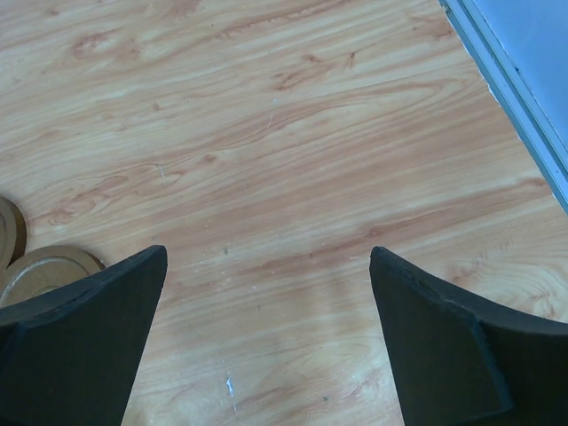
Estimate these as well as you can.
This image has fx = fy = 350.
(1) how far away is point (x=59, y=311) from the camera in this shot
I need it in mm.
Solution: 79 millimeters.
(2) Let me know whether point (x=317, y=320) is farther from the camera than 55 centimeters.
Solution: No.
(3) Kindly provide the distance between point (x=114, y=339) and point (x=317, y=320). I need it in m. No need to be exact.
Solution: 0.18 meters.
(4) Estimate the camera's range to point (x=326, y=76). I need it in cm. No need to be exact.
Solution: 33 centimeters.
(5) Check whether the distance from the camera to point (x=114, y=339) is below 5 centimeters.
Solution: No.
